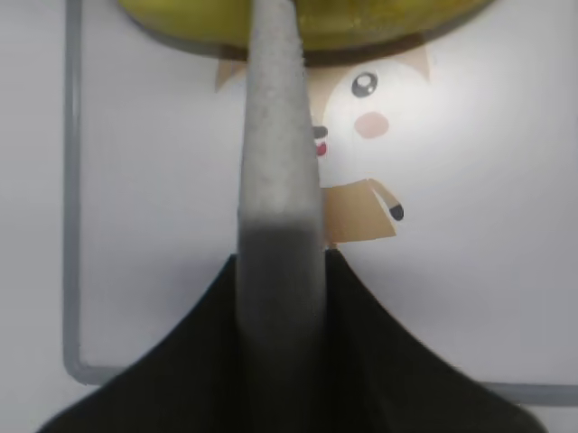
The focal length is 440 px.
[request] Could you estimate how far the banana @ column 362, row 26 is from the camera? Report lengths in millimetres. Format: JSON
[reply] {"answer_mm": 159}
[request] Who's farther from the camera here, the spot at column 110, row 299 or the spot at column 237, row 378? Format: JSON
[reply] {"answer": "spot at column 110, row 299"}
[request] Could you check which is nearer to the camera, the spot at column 538, row 30 or the spot at column 191, row 371? Format: JSON
[reply] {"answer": "spot at column 191, row 371"}
[request] Out of the spot at column 89, row 165 and the spot at column 227, row 316, which is closer in? Format: JSON
[reply] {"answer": "spot at column 227, row 316"}
[request] What distance is the spot at column 36, row 332 from the camera at? Report lengths in millimetres. Format: JSON
[reply] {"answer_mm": 214}
[request] How much is the distance from the spot at column 89, row 165 to the banana @ column 362, row 26? Report lengths in millimetres. Format: JSON
[reply] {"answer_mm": 134}
